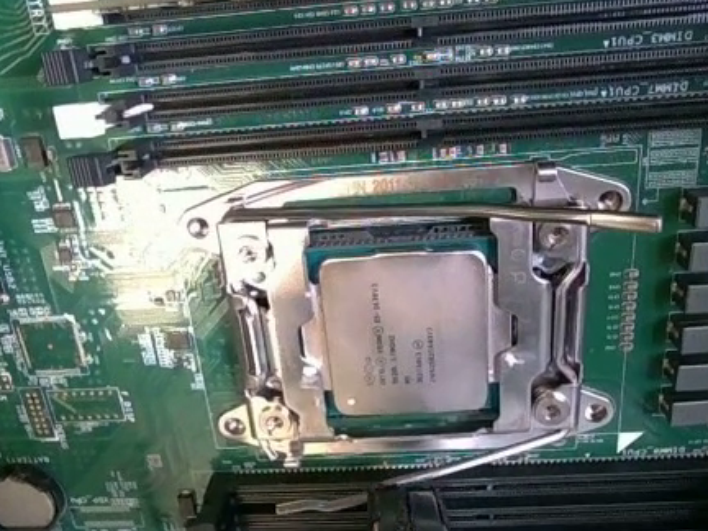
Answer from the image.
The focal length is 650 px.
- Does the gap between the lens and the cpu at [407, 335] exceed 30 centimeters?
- no
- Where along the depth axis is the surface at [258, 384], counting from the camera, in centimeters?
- 16.4 centimeters or so.
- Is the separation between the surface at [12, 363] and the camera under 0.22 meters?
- yes
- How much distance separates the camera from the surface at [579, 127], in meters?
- It's about 0.136 meters away.
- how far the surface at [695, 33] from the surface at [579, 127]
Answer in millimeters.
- Straight line: 29 millimeters.
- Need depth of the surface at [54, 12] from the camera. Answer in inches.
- The surface at [54, 12] sits about 4.3 inches away.
